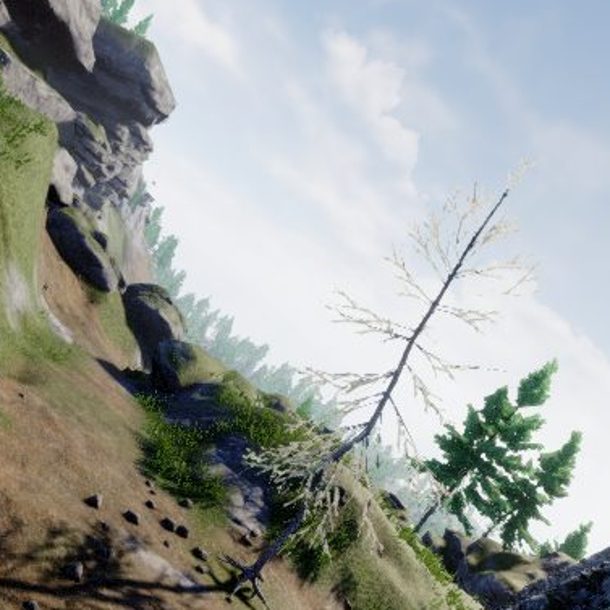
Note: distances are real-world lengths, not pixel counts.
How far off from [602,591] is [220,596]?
275 inches

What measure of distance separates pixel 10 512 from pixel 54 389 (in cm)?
721

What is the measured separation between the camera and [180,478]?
1306 centimetres

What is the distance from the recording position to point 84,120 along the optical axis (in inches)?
2792

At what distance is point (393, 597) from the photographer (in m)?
14.1

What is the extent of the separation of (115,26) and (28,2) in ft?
62.6

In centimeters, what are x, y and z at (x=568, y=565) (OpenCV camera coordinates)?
(1426, 1453, 2971)

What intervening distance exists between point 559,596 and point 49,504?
10.0 metres

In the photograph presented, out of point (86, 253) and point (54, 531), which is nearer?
point (54, 531)

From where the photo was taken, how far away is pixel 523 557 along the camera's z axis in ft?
112

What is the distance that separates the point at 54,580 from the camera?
5.76m

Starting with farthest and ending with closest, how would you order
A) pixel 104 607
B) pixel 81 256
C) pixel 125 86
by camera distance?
pixel 125 86 > pixel 81 256 > pixel 104 607

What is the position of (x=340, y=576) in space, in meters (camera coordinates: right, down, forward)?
(0.83, 6.98, 12.92)

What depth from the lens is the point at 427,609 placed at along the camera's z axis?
50.1 ft

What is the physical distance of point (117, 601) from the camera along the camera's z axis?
629 centimetres

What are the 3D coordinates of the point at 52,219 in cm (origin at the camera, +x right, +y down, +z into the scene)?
(-1733, -576, 3377)

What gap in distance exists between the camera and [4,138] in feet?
55.9

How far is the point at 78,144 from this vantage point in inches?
2812

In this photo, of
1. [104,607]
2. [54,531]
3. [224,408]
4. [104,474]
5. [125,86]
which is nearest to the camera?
[104,607]

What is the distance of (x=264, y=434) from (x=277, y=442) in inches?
26.3

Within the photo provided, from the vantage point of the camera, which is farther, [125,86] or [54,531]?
[125,86]

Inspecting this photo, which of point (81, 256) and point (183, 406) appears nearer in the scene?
point (183, 406)

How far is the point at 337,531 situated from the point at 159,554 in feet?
22.2
